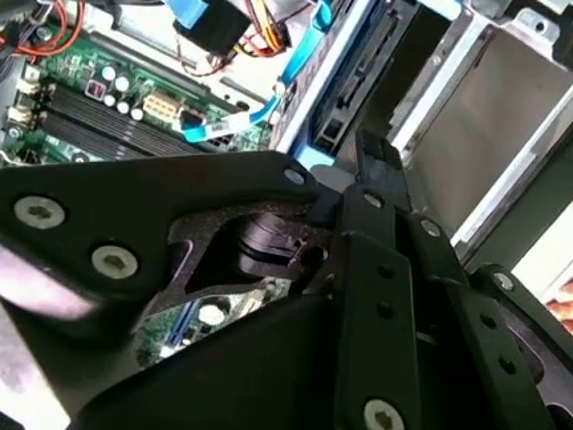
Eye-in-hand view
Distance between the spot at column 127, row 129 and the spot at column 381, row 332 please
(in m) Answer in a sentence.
The spot at column 127, row 129 and the spot at column 381, row 332 sit about 0.305 m from each other.
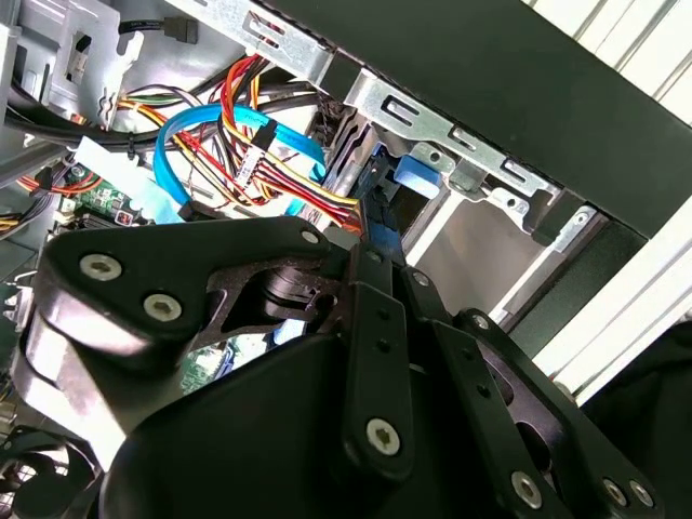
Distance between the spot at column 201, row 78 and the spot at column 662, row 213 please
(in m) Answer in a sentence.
The spot at column 201, row 78 and the spot at column 662, row 213 sit about 0.268 m from each other.
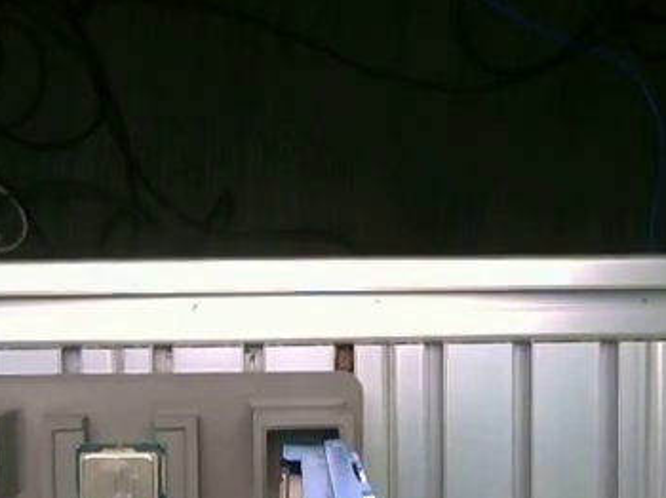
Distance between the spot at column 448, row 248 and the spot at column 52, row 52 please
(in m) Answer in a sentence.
The spot at column 448, row 248 and the spot at column 52, row 52 sit about 0.676 m from each other.
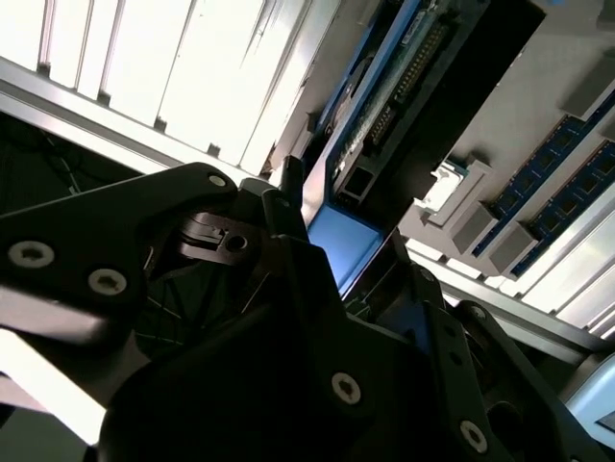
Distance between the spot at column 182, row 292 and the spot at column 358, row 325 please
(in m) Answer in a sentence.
The spot at column 182, row 292 and the spot at column 358, row 325 sit about 1.353 m from each other.
